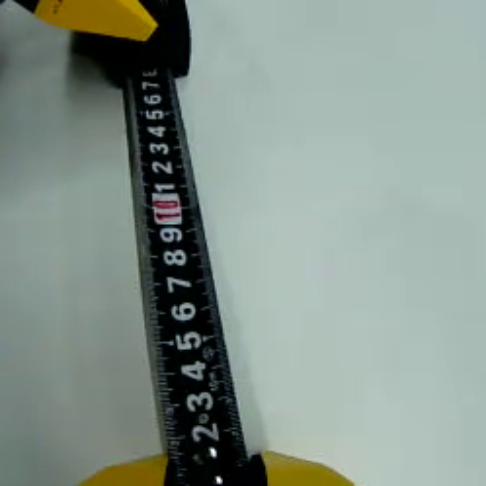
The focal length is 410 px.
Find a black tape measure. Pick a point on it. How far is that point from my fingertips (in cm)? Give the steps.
Where the fingertips would meet: pixel (233, 450), depth ≈ 12.5 cm
Black tape measure: pixel (198, 405), depth ≈ 11.4 cm
Ahead = object depth − fingertip depth = 11.4 − 12.5 = -1.1 cm
Right of the fingertips ≈ -1.1 cm
Down from the fingertips ≈ -2.1 cm
Distance = √(ahead² + right² + down²) = √((-1.1)² + (-1.1)² + (-2.1)²) = 2.6 cm
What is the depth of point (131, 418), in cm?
13.0
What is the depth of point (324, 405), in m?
0.130
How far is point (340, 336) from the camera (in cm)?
13.8
